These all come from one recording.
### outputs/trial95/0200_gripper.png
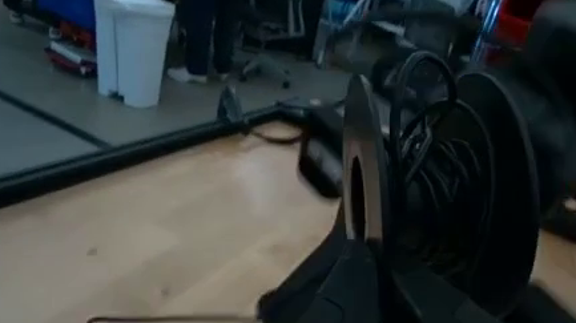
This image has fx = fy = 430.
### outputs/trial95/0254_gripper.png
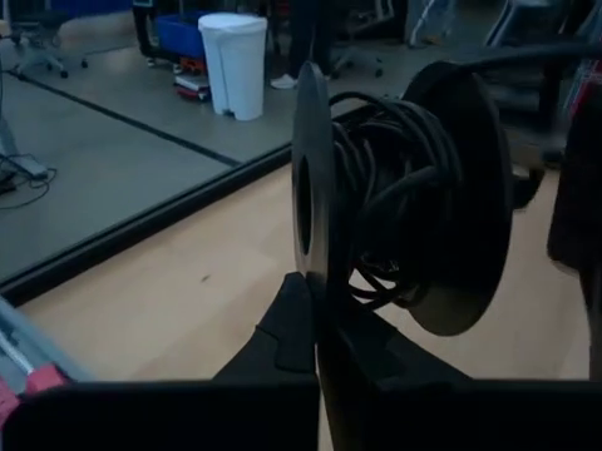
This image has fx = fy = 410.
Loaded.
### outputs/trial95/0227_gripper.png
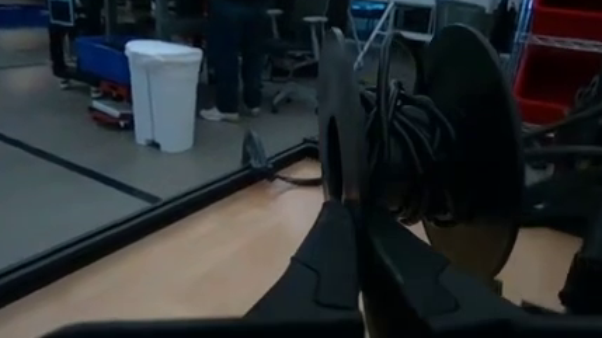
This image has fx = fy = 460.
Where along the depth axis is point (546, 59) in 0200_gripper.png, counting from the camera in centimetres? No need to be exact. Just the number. 20
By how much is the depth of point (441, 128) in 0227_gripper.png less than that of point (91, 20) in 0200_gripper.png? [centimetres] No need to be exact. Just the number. 279
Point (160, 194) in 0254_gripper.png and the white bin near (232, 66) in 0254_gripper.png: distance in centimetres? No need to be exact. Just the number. 111
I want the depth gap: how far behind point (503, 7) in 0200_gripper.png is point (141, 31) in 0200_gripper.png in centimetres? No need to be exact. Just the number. 92
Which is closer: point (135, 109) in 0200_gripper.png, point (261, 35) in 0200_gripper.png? point (135, 109) in 0200_gripper.png
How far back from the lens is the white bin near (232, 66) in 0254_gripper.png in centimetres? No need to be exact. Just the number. 263
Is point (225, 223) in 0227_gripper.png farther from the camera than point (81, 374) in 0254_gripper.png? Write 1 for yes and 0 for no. 1
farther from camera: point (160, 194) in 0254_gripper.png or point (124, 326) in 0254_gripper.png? point (160, 194) in 0254_gripper.png
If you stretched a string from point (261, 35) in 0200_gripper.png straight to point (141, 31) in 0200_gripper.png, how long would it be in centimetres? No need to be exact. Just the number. 133
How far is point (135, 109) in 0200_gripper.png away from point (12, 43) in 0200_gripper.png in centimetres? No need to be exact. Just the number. 130
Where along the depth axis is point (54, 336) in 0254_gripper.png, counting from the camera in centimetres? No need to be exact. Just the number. 29
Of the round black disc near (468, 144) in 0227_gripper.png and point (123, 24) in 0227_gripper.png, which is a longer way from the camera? point (123, 24) in 0227_gripper.png
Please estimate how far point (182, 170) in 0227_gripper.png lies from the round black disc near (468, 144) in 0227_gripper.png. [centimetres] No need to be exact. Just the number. 258
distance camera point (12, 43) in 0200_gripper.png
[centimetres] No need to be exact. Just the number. 338
